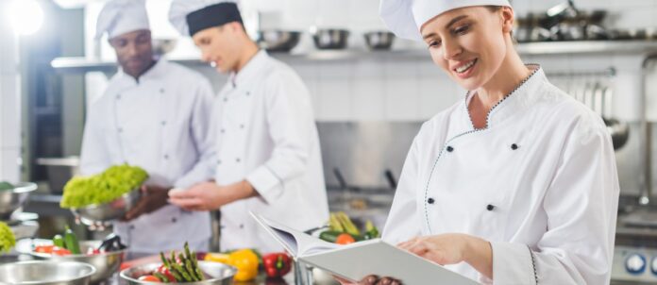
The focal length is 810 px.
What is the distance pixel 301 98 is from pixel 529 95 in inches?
68.0

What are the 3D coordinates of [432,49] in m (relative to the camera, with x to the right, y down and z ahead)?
(0.24, -0.21, 1.84)

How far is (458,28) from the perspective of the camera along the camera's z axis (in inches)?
69.7

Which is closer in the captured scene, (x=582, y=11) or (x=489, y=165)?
(x=489, y=165)

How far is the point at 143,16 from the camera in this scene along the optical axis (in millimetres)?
3883

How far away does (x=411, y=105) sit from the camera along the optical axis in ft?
17.0

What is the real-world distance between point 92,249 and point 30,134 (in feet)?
11.0

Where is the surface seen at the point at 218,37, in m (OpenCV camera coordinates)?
(-0.47, -0.45, 3.41)

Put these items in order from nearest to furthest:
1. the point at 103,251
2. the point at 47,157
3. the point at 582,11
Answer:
the point at 103,251, the point at 582,11, the point at 47,157

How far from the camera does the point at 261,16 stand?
541cm

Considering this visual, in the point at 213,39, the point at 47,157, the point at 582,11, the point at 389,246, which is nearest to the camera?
the point at 389,246

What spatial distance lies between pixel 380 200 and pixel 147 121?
5.65 ft

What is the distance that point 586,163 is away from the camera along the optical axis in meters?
1.69

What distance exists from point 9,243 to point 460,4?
5.66 ft

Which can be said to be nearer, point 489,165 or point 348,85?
point 489,165

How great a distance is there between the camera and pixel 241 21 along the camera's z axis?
3461mm

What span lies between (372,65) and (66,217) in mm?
2303

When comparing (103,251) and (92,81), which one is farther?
(92,81)

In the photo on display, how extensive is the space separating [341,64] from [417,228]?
331 cm

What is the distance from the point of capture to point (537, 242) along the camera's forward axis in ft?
5.87

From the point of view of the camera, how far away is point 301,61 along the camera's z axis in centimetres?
535

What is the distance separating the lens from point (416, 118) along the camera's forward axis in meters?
5.20

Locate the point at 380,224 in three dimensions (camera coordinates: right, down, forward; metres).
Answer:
(0.30, 0.47, 4.65)
